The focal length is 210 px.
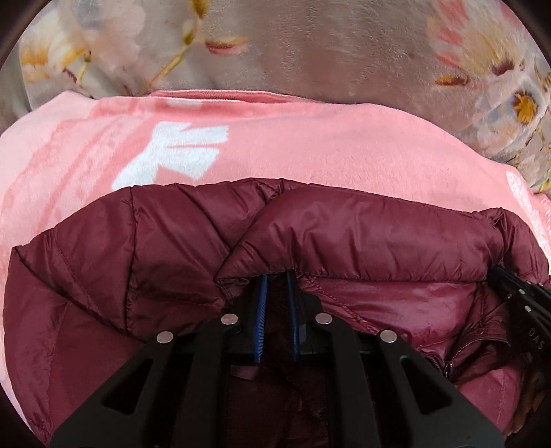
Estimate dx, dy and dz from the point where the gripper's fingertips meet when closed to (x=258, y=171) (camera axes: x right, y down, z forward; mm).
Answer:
(-12, -73, 22)

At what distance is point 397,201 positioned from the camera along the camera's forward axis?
112 millimetres

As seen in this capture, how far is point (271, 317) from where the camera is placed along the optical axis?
9.6cm

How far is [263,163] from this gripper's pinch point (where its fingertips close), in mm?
85

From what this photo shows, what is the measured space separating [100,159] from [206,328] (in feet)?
0.603

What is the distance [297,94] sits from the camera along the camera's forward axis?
0.213m

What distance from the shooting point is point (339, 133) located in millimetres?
179

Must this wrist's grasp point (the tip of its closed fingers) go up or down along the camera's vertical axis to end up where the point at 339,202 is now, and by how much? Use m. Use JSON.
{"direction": "up", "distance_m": 0.046}

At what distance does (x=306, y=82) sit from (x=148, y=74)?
18.9 cm

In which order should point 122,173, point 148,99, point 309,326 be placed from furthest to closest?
1. point 148,99
2. point 122,173
3. point 309,326

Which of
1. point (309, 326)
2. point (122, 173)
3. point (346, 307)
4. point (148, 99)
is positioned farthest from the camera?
point (148, 99)

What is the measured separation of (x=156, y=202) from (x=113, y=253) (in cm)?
3.8

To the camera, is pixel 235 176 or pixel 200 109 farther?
pixel 200 109

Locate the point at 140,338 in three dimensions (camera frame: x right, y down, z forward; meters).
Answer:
(-0.065, 0.055, 0.076)

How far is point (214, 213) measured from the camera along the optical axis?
11.1 centimetres

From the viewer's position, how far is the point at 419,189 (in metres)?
0.144

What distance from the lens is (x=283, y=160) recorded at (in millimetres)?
159

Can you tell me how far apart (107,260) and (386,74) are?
290mm

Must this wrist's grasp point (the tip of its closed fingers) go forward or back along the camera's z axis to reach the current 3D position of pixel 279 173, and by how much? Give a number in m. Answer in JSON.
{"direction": "forward", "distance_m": 0.021}

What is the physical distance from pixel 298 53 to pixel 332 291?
8.35 inches

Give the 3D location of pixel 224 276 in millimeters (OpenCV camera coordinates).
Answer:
(-25, 26, 101)

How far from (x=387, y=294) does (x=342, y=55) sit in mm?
214

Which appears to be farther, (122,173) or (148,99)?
(148,99)

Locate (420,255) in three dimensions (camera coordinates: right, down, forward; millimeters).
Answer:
(81, 18, 98)

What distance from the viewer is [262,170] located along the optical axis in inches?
6.04

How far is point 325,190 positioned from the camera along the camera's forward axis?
0.113 metres

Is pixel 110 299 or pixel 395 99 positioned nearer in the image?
pixel 110 299
